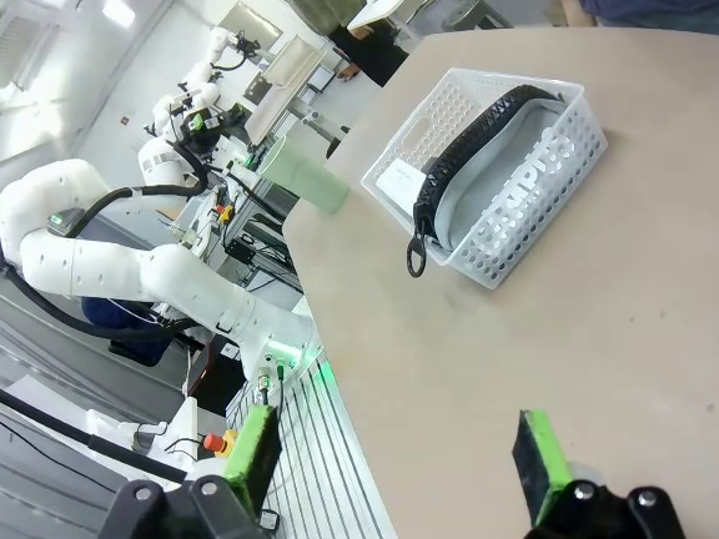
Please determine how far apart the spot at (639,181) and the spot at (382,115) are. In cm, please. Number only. 75.7
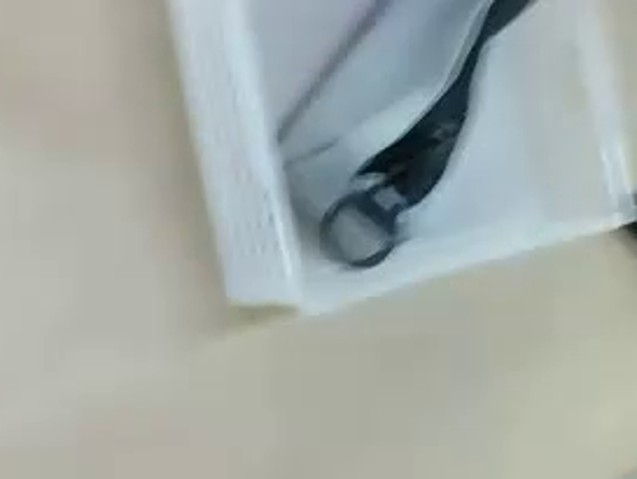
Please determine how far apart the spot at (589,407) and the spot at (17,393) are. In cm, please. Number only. 43.7
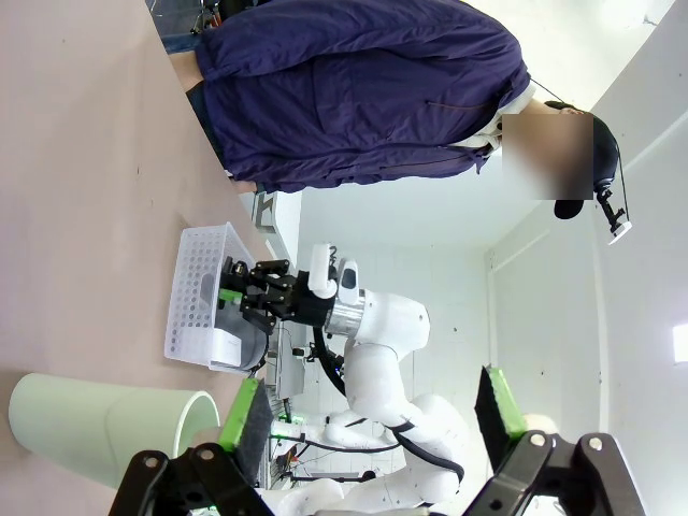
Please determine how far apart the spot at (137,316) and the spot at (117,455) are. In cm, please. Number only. 27.4
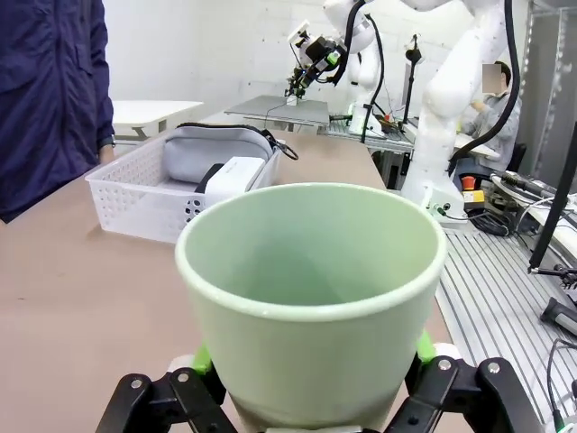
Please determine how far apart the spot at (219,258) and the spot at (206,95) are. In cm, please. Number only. 374.4
